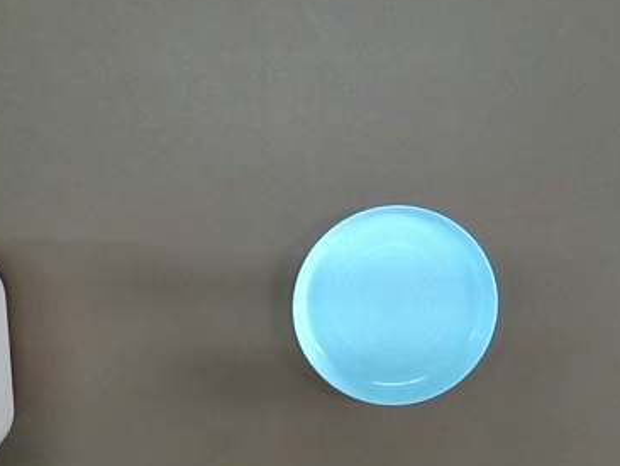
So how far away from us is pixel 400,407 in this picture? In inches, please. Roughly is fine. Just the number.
24

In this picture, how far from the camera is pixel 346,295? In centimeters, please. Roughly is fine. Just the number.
60

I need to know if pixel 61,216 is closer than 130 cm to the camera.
Yes

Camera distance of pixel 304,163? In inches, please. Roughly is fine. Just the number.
24

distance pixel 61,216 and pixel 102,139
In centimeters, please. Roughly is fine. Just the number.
8

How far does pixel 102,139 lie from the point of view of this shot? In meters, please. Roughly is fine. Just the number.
0.60

